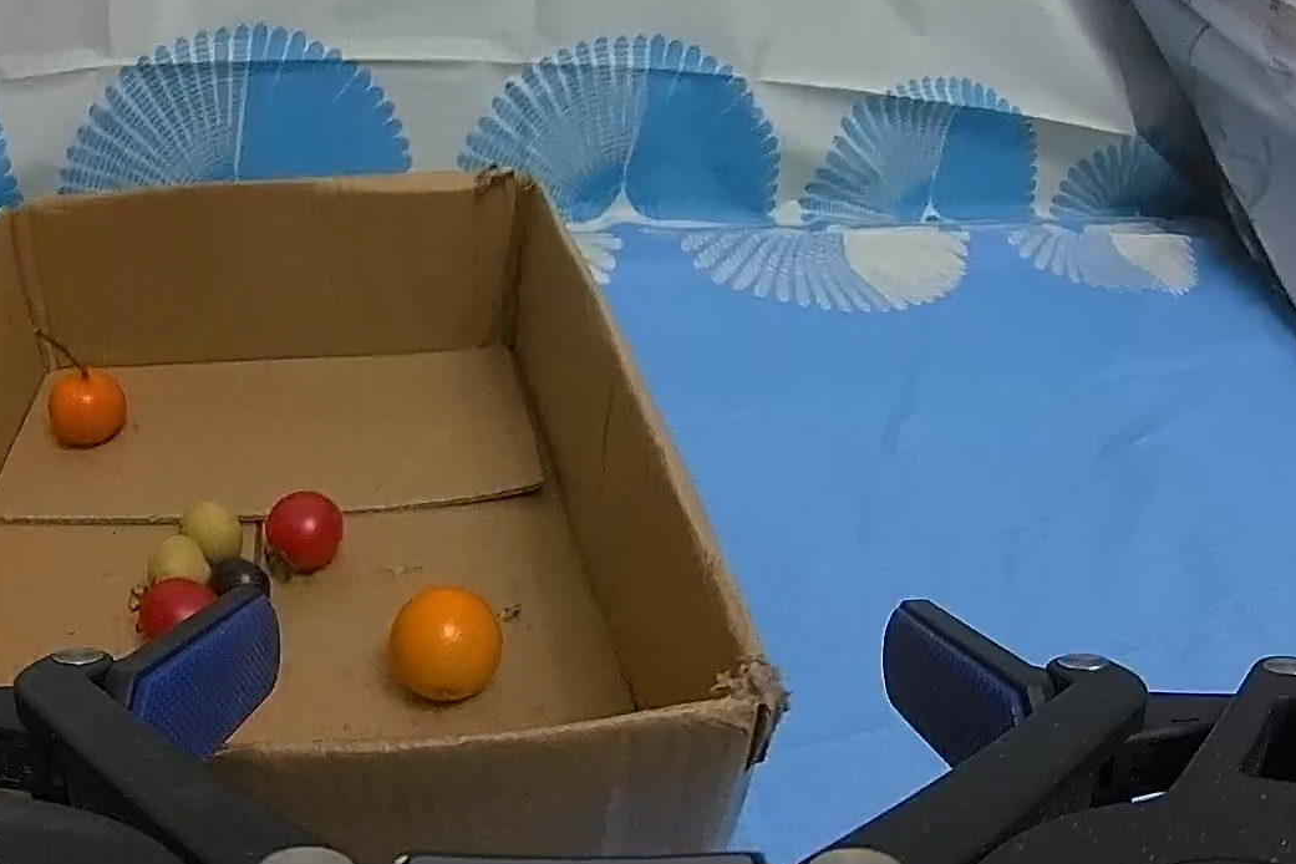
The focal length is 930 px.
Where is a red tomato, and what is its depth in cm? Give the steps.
Position in the image: (304, 528)
Edges: (277, 502), (334, 556)
Size in the image = sqrt((334 - 277)**2 + (556 - 502)**2) = 79 px
True size ~ 3.2 cm
Depth = focal length * true size / size in the image = 930 * 3.2 / 79 = 37.7 cm
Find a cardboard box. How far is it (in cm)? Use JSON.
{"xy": [415, 349], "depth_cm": 50.9}
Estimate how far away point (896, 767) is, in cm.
31.9
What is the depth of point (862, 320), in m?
0.624
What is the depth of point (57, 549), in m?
0.357
